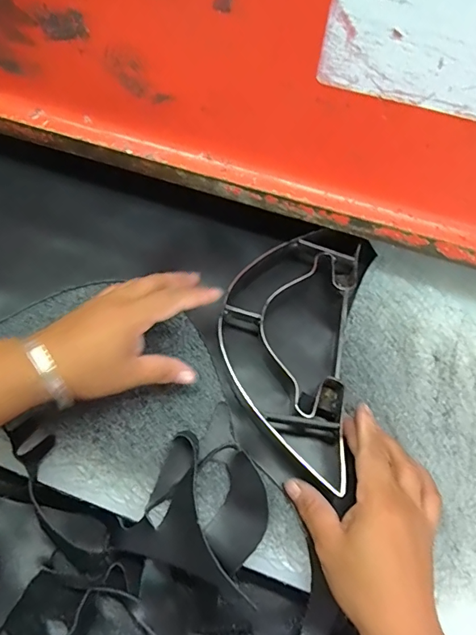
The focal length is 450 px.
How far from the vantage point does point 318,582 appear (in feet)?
1.09

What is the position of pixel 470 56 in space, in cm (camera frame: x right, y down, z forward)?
(15.0, -16.9, 29.2)

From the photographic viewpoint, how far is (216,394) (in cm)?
40.0

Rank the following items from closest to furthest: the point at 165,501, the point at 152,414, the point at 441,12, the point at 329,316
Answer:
the point at 441,12
the point at 165,501
the point at 152,414
the point at 329,316

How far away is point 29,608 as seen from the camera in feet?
1.13

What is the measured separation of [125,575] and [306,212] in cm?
34.4

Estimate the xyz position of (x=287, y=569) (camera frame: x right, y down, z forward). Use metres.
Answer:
(0.037, 0.188, 0.338)

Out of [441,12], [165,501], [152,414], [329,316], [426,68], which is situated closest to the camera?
[441,12]

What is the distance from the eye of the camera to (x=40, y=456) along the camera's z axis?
36.7cm

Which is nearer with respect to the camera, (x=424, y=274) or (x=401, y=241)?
(x=401, y=241)

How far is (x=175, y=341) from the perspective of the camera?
0.42 meters

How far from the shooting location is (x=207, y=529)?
34.8cm

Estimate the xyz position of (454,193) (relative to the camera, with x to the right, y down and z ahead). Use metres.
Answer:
(0.182, -0.105, 0.381)

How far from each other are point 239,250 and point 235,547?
295 mm

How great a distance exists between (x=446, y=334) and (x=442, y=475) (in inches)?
5.27

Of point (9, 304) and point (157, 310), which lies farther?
point (9, 304)

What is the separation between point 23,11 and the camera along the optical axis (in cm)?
37.1

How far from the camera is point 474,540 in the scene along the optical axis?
352mm

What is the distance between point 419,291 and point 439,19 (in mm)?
246

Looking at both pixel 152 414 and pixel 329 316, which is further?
pixel 329 316

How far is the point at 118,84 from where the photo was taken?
15.67 inches

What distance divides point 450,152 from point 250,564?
1.155 feet

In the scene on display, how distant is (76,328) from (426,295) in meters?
0.34
